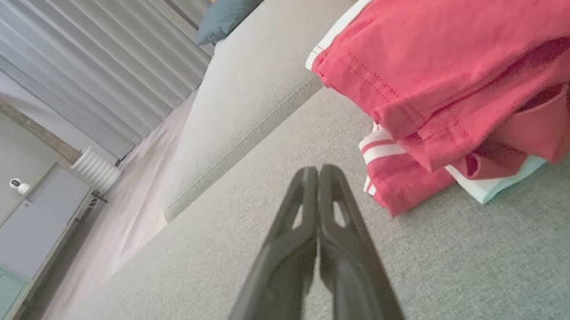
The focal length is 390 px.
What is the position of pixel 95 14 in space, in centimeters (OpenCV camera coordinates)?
(-173.8, -134.3, 366.5)

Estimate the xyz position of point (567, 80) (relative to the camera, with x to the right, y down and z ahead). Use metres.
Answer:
(0.111, -0.031, 0.144)

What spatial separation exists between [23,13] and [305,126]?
4.222 meters

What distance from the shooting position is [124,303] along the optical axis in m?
0.439

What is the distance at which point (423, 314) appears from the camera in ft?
0.572

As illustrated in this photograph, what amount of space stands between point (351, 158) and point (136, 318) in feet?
0.868

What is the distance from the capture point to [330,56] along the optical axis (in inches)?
8.43

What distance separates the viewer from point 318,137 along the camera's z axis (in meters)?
0.347

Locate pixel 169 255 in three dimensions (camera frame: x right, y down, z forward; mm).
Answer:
(-122, 102, 429)

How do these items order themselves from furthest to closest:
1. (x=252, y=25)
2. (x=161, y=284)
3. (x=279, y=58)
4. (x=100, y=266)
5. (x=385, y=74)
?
1. (x=100, y=266)
2. (x=252, y=25)
3. (x=279, y=58)
4. (x=161, y=284)
5. (x=385, y=74)

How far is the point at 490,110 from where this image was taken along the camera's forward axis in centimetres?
15.6

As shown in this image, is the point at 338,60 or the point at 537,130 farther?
the point at 338,60

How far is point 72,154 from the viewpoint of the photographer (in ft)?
11.806

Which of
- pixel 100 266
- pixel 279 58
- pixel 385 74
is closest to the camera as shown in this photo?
pixel 385 74

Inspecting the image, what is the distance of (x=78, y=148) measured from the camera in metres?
3.948

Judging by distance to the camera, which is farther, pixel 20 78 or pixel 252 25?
pixel 20 78

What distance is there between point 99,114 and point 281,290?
4.548 metres

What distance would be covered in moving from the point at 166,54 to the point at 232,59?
3.055m

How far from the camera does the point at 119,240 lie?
2.225m

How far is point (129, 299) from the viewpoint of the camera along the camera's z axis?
43.4 cm

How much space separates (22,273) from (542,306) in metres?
2.875

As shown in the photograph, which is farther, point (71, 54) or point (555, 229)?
point (71, 54)

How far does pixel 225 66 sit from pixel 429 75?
39.08 inches
